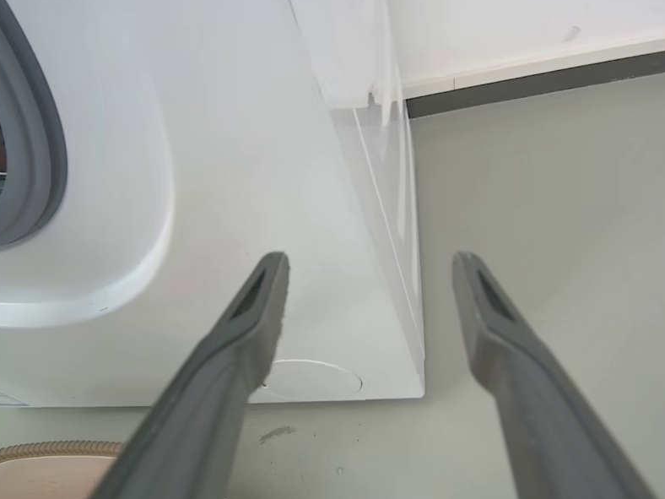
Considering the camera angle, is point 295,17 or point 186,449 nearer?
point 186,449

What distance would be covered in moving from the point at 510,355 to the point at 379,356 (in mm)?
305

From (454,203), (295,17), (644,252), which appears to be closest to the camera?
(295,17)

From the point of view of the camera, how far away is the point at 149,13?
16.2 cm

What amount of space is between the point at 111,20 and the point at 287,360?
0.29 meters

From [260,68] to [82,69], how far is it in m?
0.10

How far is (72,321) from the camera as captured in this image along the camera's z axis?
36.7 centimetres

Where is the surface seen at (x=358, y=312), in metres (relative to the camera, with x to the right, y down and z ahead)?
(0.019, 0.047, 0.319)

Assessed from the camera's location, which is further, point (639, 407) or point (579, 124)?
point (579, 124)

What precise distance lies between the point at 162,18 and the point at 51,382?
0.48 meters

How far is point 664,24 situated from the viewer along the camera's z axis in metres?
0.63

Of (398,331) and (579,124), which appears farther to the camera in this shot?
(579,124)

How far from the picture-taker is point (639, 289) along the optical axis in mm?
473

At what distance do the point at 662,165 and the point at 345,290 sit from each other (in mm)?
571

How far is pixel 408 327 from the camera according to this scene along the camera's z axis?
364 mm

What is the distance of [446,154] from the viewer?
73.5cm

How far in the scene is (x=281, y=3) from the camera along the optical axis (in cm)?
15.6

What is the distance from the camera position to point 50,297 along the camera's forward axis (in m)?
0.37

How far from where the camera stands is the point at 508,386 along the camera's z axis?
0.251 ft

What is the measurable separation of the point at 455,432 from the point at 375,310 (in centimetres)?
21.7

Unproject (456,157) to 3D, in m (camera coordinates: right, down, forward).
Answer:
(0.218, -0.164, 0.723)

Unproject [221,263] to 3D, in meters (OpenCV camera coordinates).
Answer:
(-0.073, 0.008, 0.282)

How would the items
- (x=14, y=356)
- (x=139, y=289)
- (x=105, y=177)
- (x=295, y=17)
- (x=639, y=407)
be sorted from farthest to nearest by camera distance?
(x=14, y=356)
(x=639, y=407)
(x=139, y=289)
(x=105, y=177)
(x=295, y=17)
